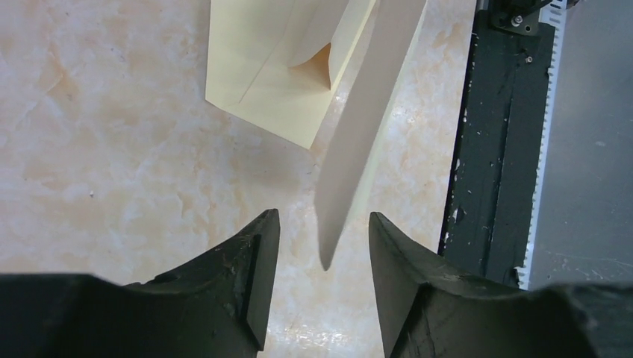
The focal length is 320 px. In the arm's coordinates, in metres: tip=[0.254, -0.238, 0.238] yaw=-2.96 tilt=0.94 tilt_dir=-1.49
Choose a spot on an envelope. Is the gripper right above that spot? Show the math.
Envelope: pixel (282, 41)
Spot straight below the gripper: (293, 208)
Offset right in the picture ≈ -0.015 m
Offset up in the picture ≈ 0.193 m
Picture right, in the arm's axes = (cos(yaw), sin(yaw)) = (cos(-2.96), sin(-2.96)) = (-0.984, -0.181)
Picture up, in the arm's axes = (-sin(yaw), cos(yaw)) = (0.181, -0.984)
Move = offset right * picture right + offset up * picture up = -0.015 * (-0.984, -0.181) + 0.193 * (0.181, -0.984) = (0.050, -0.187) m
New position = tip + move = (0.254, -0.238) + (0.050, -0.187) = (0.304, -0.425) m
Distance to move = sqrt(0.050^2 + (-0.187)^2) = 0.194 m
Lined up (within 0.02 m)? 0.194 >= 0.02, so no
